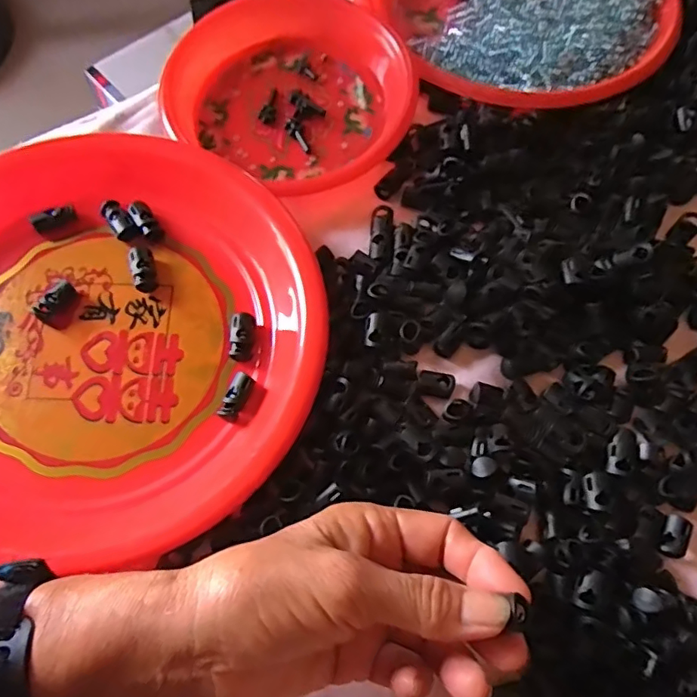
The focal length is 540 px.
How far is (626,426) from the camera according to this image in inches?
12.16

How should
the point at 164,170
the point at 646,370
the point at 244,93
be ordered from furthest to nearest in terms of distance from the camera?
the point at 244,93, the point at 164,170, the point at 646,370

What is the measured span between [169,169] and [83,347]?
0.127 m

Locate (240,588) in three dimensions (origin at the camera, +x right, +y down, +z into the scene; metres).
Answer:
(-0.039, 0.086, 0.183)

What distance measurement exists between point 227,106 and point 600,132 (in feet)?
0.808

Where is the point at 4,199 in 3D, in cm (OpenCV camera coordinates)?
(-21.0, -8.9, 32.4)

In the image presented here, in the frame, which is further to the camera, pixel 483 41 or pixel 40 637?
pixel 483 41

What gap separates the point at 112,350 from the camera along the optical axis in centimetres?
30.1

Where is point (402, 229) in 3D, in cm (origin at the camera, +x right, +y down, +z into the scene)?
(3.1, -7.1, 35.2)

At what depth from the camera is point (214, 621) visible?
0.179m

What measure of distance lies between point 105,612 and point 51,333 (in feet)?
0.581

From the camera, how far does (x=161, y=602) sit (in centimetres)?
18.7

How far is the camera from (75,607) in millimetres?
190

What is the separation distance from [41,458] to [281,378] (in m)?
0.137

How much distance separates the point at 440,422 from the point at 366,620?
0.431 feet

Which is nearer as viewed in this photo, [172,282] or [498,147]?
[172,282]

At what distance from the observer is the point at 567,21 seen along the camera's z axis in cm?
42.0

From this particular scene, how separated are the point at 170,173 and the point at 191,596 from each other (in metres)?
0.264

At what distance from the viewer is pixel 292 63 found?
0.407 metres

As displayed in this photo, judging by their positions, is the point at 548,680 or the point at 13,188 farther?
the point at 13,188

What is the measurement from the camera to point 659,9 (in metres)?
0.437

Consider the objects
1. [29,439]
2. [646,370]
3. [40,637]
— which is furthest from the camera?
[646,370]

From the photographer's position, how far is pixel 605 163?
380 mm
